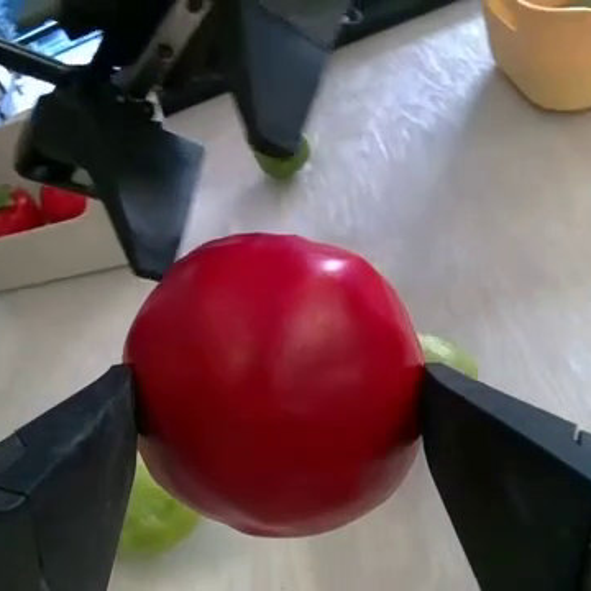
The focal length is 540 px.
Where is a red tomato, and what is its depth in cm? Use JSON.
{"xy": [273, 352], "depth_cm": 9.5}
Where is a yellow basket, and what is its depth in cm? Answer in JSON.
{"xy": [577, 68], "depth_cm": 33.2}
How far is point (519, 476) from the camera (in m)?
0.073
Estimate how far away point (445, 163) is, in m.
0.375
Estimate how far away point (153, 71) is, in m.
0.189
